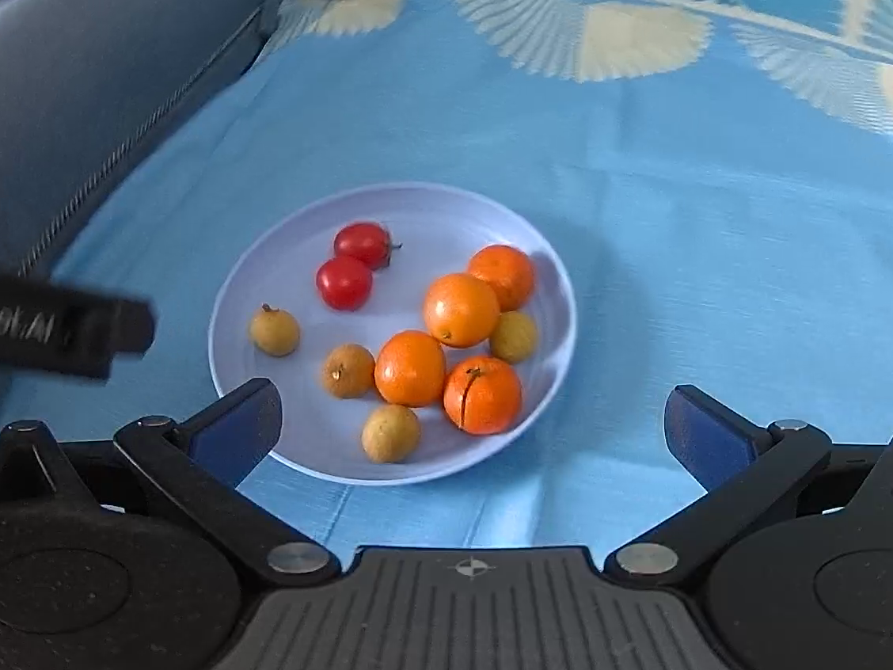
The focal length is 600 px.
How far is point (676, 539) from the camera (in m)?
0.061
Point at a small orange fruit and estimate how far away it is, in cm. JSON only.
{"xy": [461, 308], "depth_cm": 28.6}
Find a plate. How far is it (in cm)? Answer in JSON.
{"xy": [438, 226], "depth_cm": 36.6}
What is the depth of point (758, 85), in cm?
47.3
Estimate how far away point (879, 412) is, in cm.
26.5
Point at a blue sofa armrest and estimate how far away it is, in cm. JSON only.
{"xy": [86, 68], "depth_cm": 36.2}
